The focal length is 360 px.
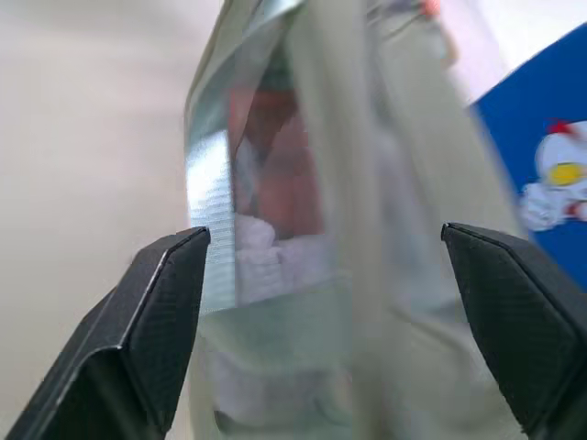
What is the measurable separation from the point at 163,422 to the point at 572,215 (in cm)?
33.9

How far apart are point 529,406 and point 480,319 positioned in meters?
0.020

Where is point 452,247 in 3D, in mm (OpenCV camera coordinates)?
(44, 7, 97)

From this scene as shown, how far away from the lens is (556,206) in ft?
0.985

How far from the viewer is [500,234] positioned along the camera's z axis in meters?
0.081

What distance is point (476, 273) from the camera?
0.086 metres

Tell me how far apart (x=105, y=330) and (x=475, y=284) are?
0.260 ft

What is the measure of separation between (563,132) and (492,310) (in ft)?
0.974

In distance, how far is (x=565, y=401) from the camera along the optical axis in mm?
61

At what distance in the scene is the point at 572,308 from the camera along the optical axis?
0.198ft

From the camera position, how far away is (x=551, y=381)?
0.200 feet

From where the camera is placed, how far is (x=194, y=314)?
8.3cm

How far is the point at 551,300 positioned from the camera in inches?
2.45

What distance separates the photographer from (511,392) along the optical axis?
0.234 feet

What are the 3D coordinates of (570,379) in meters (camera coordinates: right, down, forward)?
(0.047, 0.027, 0.060)

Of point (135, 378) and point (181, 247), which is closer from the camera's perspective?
point (135, 378)

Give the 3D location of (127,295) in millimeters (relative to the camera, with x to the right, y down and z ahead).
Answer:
(-29, 13, 64)

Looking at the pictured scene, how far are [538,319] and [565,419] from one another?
0.055 ft

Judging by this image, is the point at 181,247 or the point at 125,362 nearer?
the point at 125,362

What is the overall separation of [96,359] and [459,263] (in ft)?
0.276

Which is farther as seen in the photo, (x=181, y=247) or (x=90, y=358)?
(x=181, y=247)
